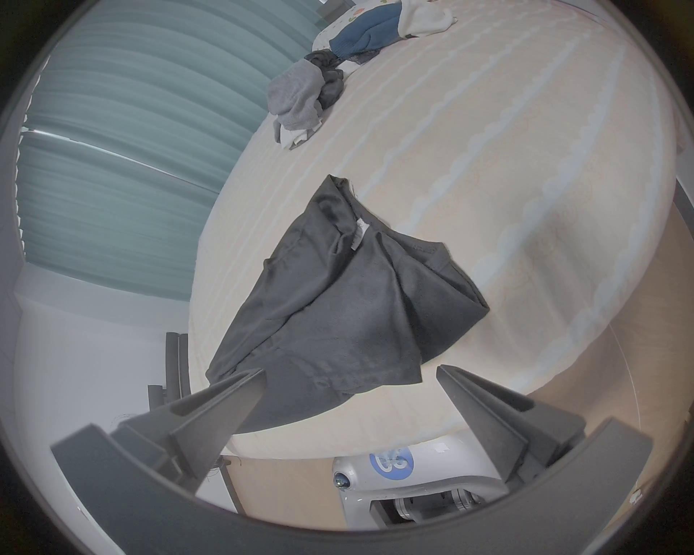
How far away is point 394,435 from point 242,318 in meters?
0.32

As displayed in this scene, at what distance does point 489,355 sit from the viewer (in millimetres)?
101

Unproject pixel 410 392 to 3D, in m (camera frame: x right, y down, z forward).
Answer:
(0.050, 0.091, 0.130)

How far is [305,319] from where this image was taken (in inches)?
8.20

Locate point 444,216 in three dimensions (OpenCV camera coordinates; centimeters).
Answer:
(8.1, -5.1, 14.0)

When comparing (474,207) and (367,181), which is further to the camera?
(367,181)

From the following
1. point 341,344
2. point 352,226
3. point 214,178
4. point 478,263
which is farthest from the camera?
point 214,178

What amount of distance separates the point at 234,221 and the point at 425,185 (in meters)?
0.60

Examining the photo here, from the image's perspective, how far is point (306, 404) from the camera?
7.21 inches

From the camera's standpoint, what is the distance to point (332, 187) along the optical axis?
22.8 cm

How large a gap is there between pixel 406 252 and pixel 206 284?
2.718 ft

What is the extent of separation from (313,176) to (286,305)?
0.693 feet

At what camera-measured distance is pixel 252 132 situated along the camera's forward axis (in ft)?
3.64

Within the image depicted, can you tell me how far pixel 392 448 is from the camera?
0.13m

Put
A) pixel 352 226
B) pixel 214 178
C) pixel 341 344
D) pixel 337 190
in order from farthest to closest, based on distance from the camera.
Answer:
pixel 214 178
pixel 337 190
pixel 352 226
pixel 341 344

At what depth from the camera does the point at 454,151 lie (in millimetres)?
141

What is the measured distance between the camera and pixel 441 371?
0.08m

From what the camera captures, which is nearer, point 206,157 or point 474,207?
point 474,207

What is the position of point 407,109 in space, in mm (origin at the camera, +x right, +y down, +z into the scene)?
(80, -220, 187)

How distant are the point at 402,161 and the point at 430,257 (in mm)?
118

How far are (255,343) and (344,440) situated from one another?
207 mm

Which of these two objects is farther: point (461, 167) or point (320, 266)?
point (320, 266)

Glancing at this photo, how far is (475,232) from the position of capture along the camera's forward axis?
12.2cm
